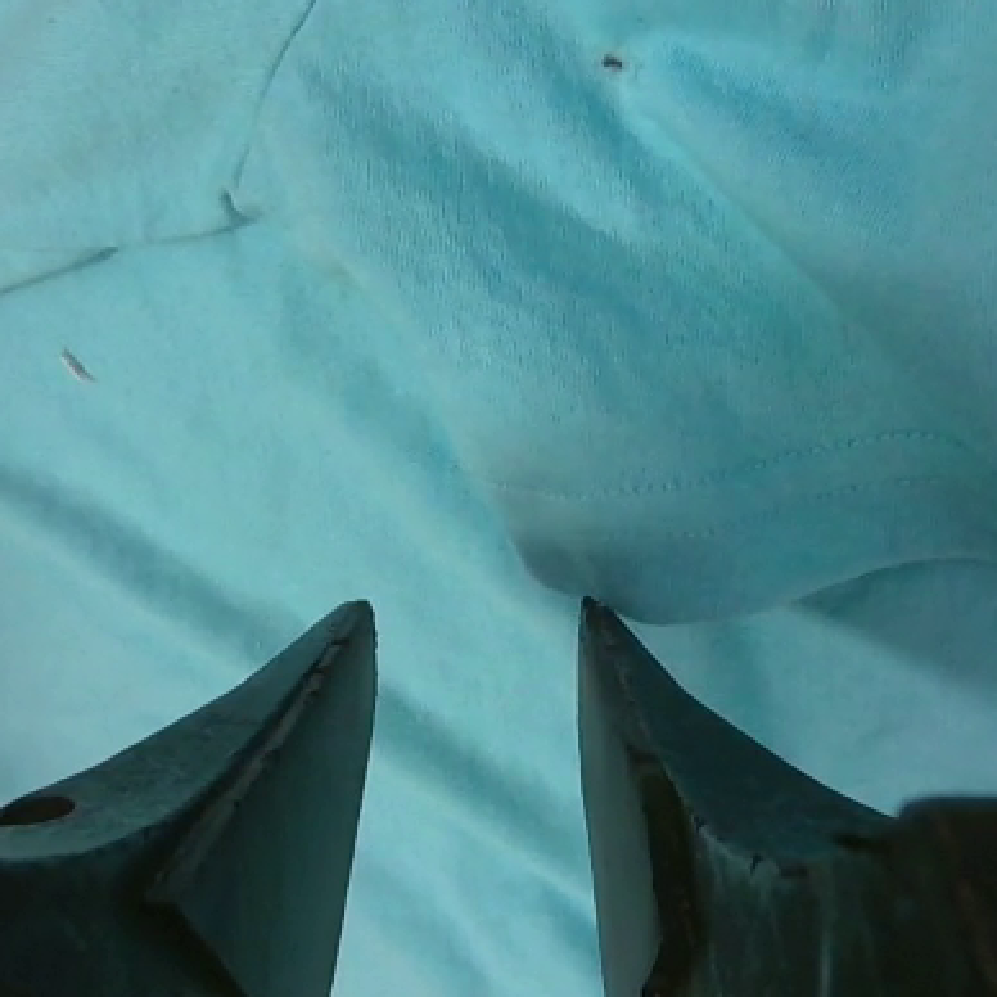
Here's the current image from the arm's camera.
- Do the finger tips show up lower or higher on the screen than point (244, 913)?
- higher
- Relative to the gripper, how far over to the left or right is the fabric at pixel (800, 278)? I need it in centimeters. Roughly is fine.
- 4 cm to the right
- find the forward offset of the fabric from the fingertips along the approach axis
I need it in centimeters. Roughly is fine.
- around 2 cm
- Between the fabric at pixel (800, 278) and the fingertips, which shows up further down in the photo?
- the fingertips
